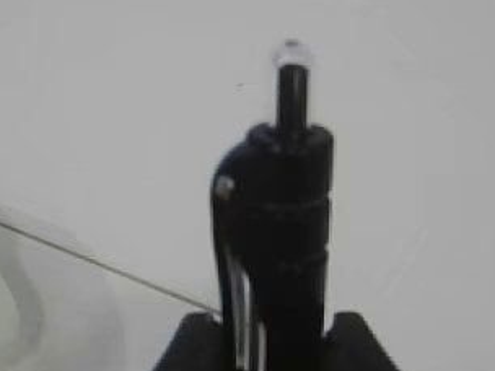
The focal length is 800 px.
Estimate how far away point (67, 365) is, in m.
0.38
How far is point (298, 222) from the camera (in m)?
0.10
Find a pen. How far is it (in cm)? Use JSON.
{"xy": [269, 191], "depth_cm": 10.0}
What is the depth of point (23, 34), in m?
0.57
